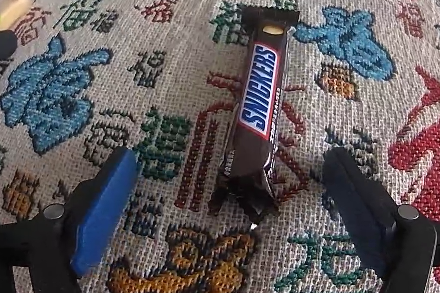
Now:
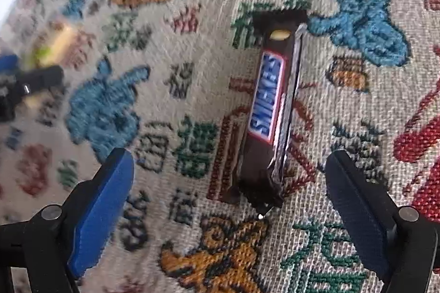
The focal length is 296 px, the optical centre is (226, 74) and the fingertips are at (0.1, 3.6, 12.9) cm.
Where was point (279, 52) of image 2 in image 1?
[273, 46]
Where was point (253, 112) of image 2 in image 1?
[246, 103]
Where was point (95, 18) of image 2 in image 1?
out of view
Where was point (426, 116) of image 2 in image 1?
[415, 128]
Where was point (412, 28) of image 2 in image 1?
[395, 49]
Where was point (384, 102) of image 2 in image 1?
[374, 112]
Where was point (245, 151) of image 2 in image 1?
[234, 147]
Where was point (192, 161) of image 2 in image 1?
[157, 160]
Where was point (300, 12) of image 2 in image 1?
[293, 14]
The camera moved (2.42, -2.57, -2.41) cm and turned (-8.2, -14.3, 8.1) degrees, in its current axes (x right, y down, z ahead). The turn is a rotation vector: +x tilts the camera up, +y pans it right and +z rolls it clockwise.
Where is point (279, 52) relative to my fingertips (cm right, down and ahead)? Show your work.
In image 1: (273, 46)
Lens distortion: small
Without the rotation = (273, 46) rotated by (8.2, 14.3, -8.1) degrees = (348, -14)
Parallax in x = 348 - 279 = 69 px
Pixels from centre = 348 - 226 = 122 px
Depth = (focal length * move right - pixels from centre * move ahead) / parallax = (296 * 2.42 - 122 * (-2.41)) / 69 = (716.32 - (-294.02)) / 69 = 1010.34 / 69 = 14.6 cm
Right of the camera = (x - centre x) * depth / focal length = (279 - 226) * 14.6 / 296 = 2.6 cm
Down from the camera = (y - centre y) * depth / focal length = (52 - 74) * 14.6 / 296 = -1.1 cm
Offset = (right, down, depth) - fingertips = (2.6, -1.1, 14.6) - (0.1, 3.6, 12.9) = (2.5, -4.7, 1.7) cm
Between the fingers? no
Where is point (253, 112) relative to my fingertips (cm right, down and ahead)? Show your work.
In image 1: (246, 103)
Lens distortion: small
Without the rotation = (246, 103) rotated by (8.2, 14.3, -8.1) degrees = (324, 52)
Parallax in x = 324 - 253 = 71 px
Pixels from centre = 324 - 226 = 98 px
Depth = (focal length * move right - pixels from centre * move ahead) / parallax = (296 * 2.42 - 98 * (-2.41)) / 71 = (716.32 - (-236.18)) / 71 = 952.5 / 71 = 13.4 cm
Right of the camera = (x - centre x) * depth / focal length = (253 - 226) * 13.4 / 296 = 1.2 cm
Down from the camera = (y - centre y) * depth / focal length = (112 - 74) * 13.4 / 296 = 1.7 cm
Offset = (right, down, depth) - fingertips = (1.2, 1.7, 13.4) - (0.1, 3.6, 12.9) = (1.1, -1.9, 0.5) cm
Between the fingers? maybe
